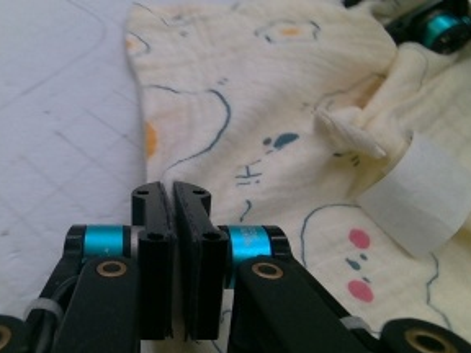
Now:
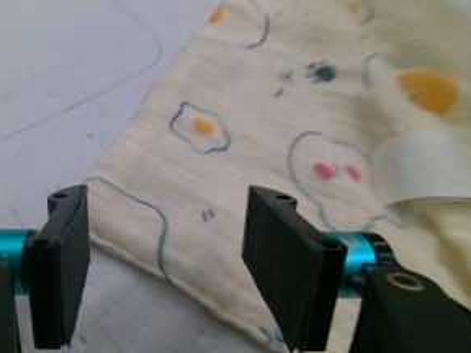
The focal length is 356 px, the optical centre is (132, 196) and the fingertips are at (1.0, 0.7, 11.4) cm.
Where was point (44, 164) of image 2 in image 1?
[8, 141]
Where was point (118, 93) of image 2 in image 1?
[69, 73]
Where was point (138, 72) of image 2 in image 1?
[85, 52]
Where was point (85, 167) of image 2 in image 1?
[43, 138]
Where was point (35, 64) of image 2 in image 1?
out of view
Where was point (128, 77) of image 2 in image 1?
[77, 58]
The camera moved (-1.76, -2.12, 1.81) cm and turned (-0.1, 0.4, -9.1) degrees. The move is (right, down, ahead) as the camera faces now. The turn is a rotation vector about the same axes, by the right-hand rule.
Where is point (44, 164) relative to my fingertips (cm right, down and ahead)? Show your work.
In image 1: (8, 141)
Lens distortion: small
Without the rotation = (8, 141) rotated by (0.1, -0.4, 9.1) degrees = (16, 121)
Disparity in y = 121 - 164 = -43 px
Pixels from centre = 121 - 196 = -75 px
Depth = (focal length * move down - pixels from centre * move ahead) / disparity = (356 * (-2.12) - (-75) * 1.81) / (-43) = (-754.72 - (-135.75)) / (-43) = -618.97 / (-43) = 14.4 cm
Right of the camera = (x - centre x) * depth / focal length = (44 - 132) * 14.4 / 356 = -3.6 cm
Down from the camera = (y - centre y) * depth / focal length = (164 - 196) * 14.4 / 356 = -1.3 cm
From the fingertips = (right, down, depth) - fingertips = (-3.6, -1.3, 14.4) - (1.0, 0.7, 11.4) = (-4.6, -2.0, 3.0) cm
Would closing now pinch that exact spot? no
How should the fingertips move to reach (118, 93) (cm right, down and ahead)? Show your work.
In image 1: (69, 73)
Lens distortion: small
Without the rotation = (69, 73) rotated by (0.1, -0.4, 9.1) degrees = (87, 64)
Disparity in x = 87 - 118 = -31 px
Pixels from centre = 87 - 132 = -45 px
Depth = (focal length * move right - pixels from centre * move ahead) / disparity = (356 * (-1.76) - (-45) * 1.81) / (-31) = (-626.56 - (-81.45)) / (-31) = -545.11 / (-31) = 17.6 cm
Right of the camera = (x - centre x) * depth / focal length = (118 - 132) * 17.6 / 356 = -0.7 cm
Down from the camera = (y - centre y) * depth / focal length = (93 - 196) * 17.6 / 356 = -5.1 cm
From the fingertips = (right, down, depth) - fingertips = (-0.7, -5.1, 17.6) - (1.0, 0.7, 11.4) = (-1.7, -5.8, 6.2) cm
Would closing now pinch that exact spot? no
